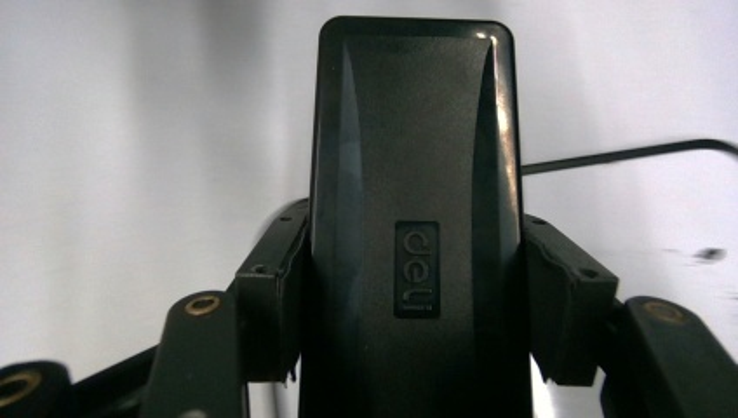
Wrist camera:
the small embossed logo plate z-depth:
77 millimeters.
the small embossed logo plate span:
19 millimeters.
